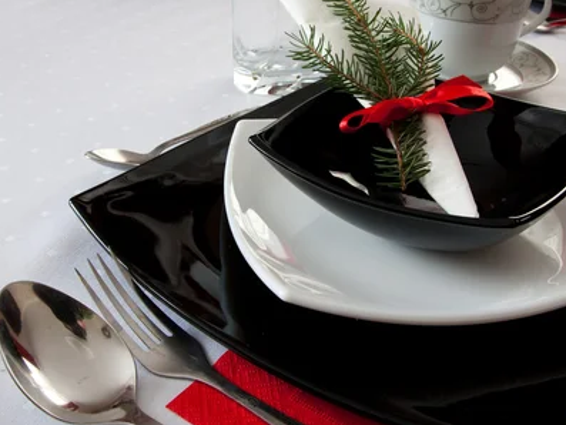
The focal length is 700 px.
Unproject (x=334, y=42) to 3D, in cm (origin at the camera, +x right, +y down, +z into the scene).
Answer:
(3, -11, 44)

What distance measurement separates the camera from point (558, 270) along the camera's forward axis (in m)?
0.31

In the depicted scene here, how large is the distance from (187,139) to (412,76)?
0.58ft

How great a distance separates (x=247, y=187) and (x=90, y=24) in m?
0.43

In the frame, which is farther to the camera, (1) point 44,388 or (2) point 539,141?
(2) point 539,141

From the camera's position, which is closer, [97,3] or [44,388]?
[44,388]

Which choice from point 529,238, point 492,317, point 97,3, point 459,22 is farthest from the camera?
point 97,3

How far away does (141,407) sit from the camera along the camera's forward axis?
0.29m

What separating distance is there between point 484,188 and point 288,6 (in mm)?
187

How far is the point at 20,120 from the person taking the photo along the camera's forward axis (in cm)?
53

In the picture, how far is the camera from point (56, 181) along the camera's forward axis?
18.3 inches

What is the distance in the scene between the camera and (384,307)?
0.28m

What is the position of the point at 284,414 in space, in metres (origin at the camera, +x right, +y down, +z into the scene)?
(0.00, 0.08, 0.28)

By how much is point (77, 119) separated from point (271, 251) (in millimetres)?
280

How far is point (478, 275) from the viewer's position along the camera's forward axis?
31cm

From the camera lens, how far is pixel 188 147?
438 mm

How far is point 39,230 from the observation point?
0.41m

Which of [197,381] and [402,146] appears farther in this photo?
[402,146]

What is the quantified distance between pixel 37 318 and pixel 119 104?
282 mm

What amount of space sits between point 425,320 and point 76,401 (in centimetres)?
14

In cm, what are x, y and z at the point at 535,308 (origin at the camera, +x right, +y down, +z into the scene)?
(10, 4, 28)

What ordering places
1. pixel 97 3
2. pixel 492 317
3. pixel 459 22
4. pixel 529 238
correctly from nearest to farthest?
pixel 492 317 → pixel 529 238 → pixel 459 22 → pixel 97 3

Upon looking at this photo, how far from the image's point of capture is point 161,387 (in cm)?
30
